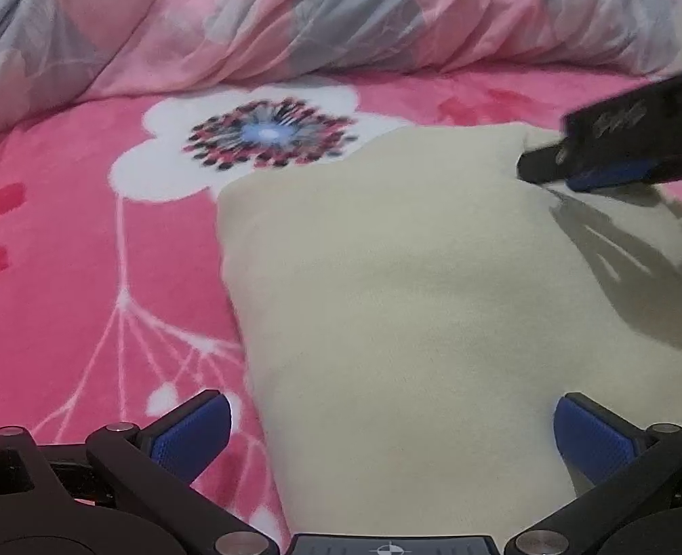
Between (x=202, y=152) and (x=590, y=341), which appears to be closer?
(x=590, y=341)

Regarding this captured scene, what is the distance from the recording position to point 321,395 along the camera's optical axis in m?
0.143

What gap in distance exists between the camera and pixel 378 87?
0.462 meters

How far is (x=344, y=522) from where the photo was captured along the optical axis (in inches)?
4.68

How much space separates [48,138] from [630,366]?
18.59 inches

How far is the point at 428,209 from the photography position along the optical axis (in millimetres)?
177

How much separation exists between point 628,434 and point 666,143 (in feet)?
0.288

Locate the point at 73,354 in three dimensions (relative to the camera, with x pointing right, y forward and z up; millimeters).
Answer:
(-124, 210, -35)

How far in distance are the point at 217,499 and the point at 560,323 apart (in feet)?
0.419

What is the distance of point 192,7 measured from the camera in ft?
1.418

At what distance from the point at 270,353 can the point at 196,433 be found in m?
0.044

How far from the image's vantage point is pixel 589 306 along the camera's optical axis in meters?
0.158

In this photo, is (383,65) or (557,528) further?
(383,65)

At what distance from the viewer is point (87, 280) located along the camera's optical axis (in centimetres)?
25.3

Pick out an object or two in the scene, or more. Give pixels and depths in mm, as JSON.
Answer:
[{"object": "pink flowered bed cover", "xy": [17, 238], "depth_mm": 291}, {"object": "cream garment", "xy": [425, 273], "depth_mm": 161}]

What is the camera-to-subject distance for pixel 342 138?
1.250ft

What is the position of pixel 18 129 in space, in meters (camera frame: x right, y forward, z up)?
(-0.320, 0.412, 0.143)

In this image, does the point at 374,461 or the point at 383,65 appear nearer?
the point at 374,461
